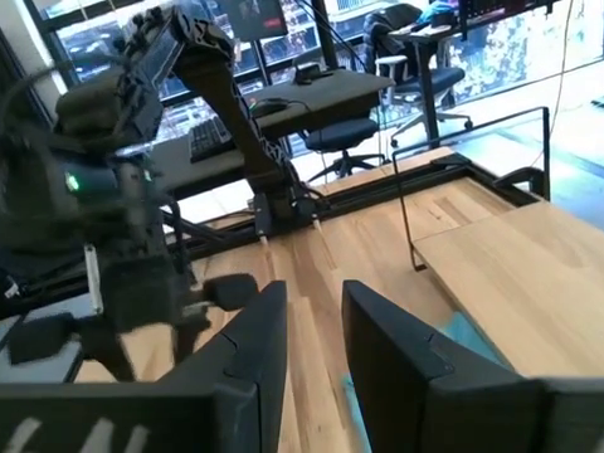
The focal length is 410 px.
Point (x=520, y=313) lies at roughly 42 cm from the camera.
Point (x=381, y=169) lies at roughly 95 cm from the camera.
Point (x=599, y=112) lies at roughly 327 cm from the camera.
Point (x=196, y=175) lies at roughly 115 cm from the camera.
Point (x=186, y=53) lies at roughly 51 cm from the camera.
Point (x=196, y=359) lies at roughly 6 cm from the camera.
